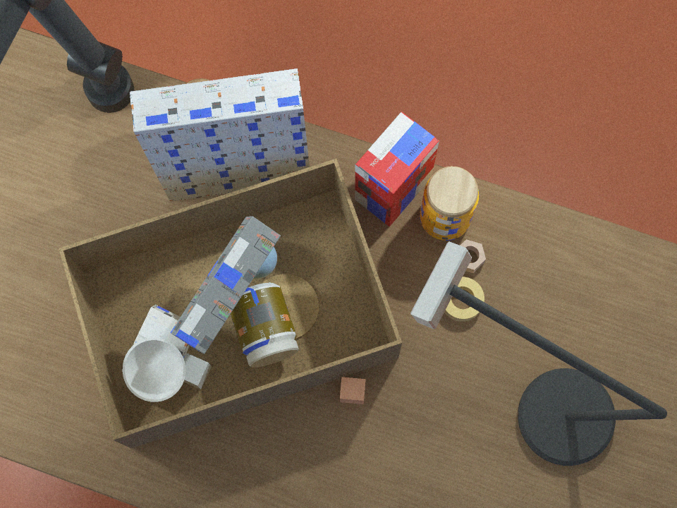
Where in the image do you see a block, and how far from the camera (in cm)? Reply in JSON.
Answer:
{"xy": [352, 390], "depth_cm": 151.2}

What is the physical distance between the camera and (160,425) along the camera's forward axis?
1.43m

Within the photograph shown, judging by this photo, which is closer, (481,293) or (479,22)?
(481,293)

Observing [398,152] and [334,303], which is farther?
[334,303]

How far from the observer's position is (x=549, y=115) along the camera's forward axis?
240.5 centimetres

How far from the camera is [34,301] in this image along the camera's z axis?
1587 millimetres

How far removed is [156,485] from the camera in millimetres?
1522

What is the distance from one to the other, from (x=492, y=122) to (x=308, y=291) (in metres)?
0.96

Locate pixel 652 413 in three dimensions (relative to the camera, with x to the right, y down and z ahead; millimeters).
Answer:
(343, 174, 1249)

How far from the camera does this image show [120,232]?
4.880 ft

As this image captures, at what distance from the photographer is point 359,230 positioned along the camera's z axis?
58.38 inches

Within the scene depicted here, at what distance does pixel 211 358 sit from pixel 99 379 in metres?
0.18

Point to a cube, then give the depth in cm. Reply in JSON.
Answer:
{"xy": [195, 370], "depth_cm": 152.3}

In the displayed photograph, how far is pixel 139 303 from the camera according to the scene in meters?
1.58

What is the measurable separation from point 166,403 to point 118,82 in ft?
1.50

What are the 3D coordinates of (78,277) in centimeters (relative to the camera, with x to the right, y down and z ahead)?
(-34.8, 3.2, 153.3)

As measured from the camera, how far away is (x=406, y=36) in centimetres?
245.4

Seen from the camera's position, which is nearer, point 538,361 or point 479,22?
point 538,361

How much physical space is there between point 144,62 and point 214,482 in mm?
1194
